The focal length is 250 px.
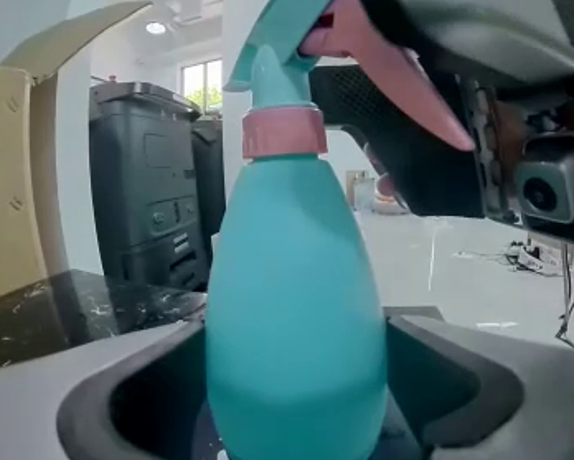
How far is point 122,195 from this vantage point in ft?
2.437

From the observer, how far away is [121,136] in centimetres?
71.0

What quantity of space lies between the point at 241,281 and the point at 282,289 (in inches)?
0.65

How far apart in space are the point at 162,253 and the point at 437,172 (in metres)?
0.968

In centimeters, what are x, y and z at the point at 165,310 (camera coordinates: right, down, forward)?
(-12.2, 8.4, 23.6)

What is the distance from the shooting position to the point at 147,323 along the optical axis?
0.211 m

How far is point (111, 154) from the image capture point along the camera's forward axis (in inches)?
27.89

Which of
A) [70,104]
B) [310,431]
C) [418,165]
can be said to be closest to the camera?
[310,431]

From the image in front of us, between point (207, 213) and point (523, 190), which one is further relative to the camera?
point (207, 213)

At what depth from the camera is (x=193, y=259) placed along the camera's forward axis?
110.6cm

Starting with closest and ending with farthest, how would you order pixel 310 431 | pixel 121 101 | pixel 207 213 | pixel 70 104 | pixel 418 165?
pixel 310 431 < pixel 418 165 < pixel 70 104 < pixel 121 101 < pixel 207 213

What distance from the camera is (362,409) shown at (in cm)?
9.2

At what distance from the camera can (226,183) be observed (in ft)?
4.118

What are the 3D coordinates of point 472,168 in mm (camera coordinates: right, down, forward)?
(104, -32, 116)

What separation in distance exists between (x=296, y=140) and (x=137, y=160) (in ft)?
2.876

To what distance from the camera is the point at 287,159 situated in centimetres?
9.3

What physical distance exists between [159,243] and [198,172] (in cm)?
57.6

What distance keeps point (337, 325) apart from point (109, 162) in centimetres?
90.9

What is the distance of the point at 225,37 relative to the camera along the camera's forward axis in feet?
3.528

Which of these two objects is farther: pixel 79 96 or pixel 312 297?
pixel 79 96

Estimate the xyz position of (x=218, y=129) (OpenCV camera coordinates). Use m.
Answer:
(-0.403, -0.581, 1.348)

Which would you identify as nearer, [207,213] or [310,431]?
[310,431]

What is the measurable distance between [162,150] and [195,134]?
506 mm
